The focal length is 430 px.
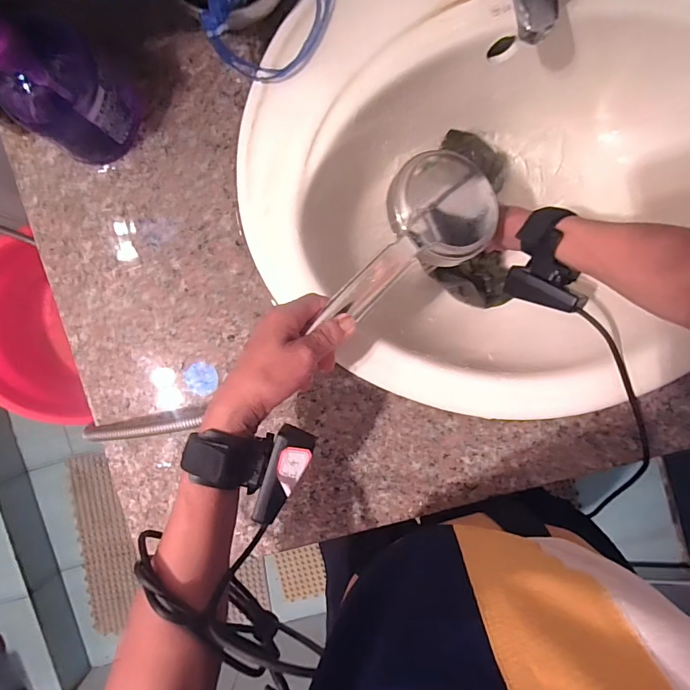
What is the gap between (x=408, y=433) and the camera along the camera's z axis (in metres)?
0.427

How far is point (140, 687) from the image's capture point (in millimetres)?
234

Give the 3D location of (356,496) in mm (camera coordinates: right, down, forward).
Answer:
(11, 155, 431)

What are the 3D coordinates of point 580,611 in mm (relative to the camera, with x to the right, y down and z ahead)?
(103, 118, 188)

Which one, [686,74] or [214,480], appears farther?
[686,74]

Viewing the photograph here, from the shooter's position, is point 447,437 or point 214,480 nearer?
point 214,480

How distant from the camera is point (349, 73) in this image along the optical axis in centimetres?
39.9

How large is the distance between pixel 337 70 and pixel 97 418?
0.412 m

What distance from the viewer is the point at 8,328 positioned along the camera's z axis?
0.807 meters

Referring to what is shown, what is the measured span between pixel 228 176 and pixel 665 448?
0.503 meters

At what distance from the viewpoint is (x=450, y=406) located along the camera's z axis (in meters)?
0.416

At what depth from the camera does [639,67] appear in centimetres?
44.2

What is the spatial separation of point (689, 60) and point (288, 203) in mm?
398

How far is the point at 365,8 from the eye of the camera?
0.393 meters

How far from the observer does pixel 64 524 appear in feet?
4.618

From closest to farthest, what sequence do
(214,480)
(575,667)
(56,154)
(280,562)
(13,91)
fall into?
(575,667), (214,480), (13,91), (56,154), (280,562)

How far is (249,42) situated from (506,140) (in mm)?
317

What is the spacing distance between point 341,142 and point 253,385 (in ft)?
0.850

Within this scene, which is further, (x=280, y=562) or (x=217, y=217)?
(x=280, y=562)

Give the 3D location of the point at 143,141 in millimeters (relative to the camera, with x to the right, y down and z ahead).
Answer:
(-199, -199, 419)

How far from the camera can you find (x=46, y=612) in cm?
127.2

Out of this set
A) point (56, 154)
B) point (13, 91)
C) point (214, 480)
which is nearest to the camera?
point (214, 480)

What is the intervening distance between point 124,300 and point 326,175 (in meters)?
0.236
